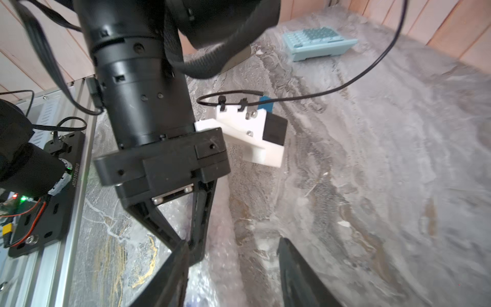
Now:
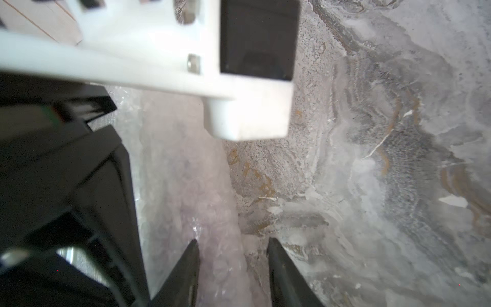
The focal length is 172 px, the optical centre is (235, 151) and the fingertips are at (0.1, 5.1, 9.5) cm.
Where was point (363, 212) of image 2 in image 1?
[301, 229]
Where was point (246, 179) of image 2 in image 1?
[232, 206]
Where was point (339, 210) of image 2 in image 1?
[288, 227]
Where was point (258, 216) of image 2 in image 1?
[239, 231]
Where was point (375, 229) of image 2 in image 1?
[307, 239]
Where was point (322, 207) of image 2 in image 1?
[279, 226]
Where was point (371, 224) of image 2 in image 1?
[305, 236]
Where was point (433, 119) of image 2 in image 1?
[336, 178]
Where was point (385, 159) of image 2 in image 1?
[313, 198]
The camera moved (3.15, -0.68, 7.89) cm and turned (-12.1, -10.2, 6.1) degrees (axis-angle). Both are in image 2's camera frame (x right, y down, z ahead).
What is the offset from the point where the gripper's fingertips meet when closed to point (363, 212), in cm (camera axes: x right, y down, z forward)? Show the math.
Same point in image 1: (301, 229)
Lens distortion: small, but non-square pixels can throw off triangulation
Depth by eye ≈ 12.1 cm
Right of the camera ≈ 9.0 cm
Down from the camera ≈ 4.0 cm
From the fingertips = (right, down, depth) − fingertips = (9.0, 4.0, 12.1) − (0.1, 5.1, 9.5) = (8.9, -1.1, 2.6) cm
Between the fingers? no
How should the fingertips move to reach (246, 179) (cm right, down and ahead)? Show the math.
Same point in image 1: (232, 206)
Lens distortion: small
Corrected for the turn = (232, 206) rotated by (12.1, 10.2, -6.1) degrees = (266, 167)
Parallax in x = 266 − 246 = 20 px
Pixels from centre = 266 − 235 = 31 px
Depth = (focal length × move right − pixels from centre × move ahead) ÷ parallax = (172 × 3.15 − 31 × 7.89) ÷ 20 = (541.8 − 244.59) ÷ 20 = 297.21 ÷ 20 = 14.9 cm
Right of the camera = (x − centre x) × depth ÷ focal length = (246 − 235) × 14.9 ÷ 172 = 1.0 cm
Down from the camera = (y − centre y) × depth ÷ focal length = (179 − 151) × 14.9 ÷ 172 = 2.4 cm
From the fingertips = (right, down, depth) − fingertips = (1.0, 2.4, 14.9) − (0.1, 5.1, 9.5) = (0.9, -2.7, 5.4) cm
Between the fingers? no
